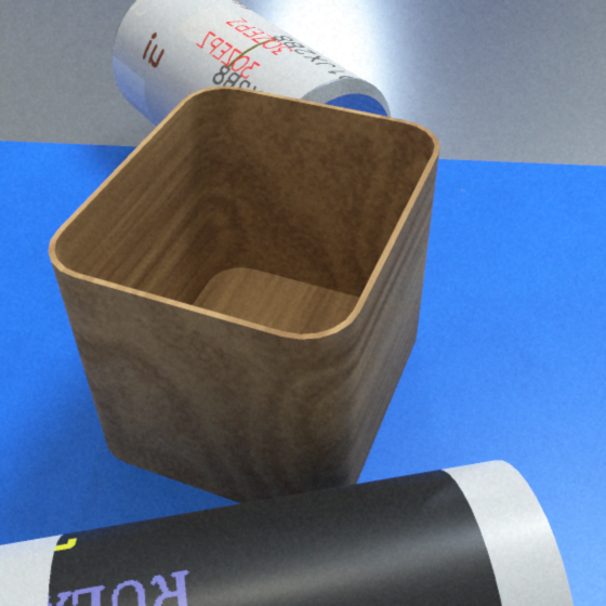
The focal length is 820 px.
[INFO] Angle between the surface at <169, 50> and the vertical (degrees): 45
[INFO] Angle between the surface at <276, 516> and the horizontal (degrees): 27
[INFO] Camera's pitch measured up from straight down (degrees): 46
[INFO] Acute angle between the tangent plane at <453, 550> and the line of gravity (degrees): 85
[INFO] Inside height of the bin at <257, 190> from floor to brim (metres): 0.078
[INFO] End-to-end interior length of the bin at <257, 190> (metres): 0.094
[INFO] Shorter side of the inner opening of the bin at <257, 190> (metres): 0.081
